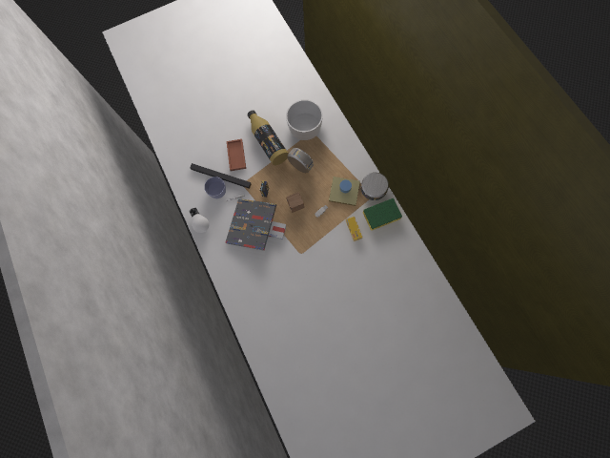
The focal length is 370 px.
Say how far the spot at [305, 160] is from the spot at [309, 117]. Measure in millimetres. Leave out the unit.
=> 211
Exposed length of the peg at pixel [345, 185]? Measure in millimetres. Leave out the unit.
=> 19
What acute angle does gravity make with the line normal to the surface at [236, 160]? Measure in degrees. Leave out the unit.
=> 1
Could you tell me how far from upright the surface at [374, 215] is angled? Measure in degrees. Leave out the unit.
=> 90
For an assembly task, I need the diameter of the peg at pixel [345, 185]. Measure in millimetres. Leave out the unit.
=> 37
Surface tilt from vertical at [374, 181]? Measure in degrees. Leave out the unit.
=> 90
